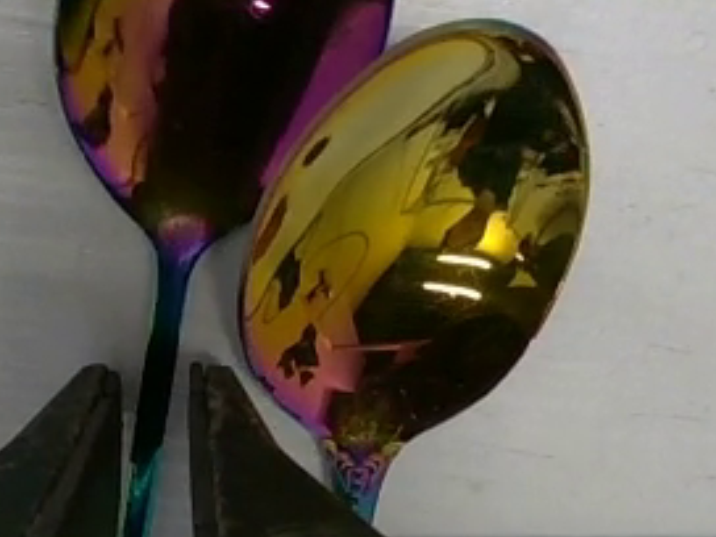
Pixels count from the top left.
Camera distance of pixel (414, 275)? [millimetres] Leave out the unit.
118
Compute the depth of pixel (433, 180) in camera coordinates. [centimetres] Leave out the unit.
11.2
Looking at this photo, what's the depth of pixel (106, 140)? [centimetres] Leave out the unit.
12.4
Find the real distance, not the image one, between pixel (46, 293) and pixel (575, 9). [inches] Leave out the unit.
3.2
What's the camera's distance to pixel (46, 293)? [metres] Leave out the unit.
0.141
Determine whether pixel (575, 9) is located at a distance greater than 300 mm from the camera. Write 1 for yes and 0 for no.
0
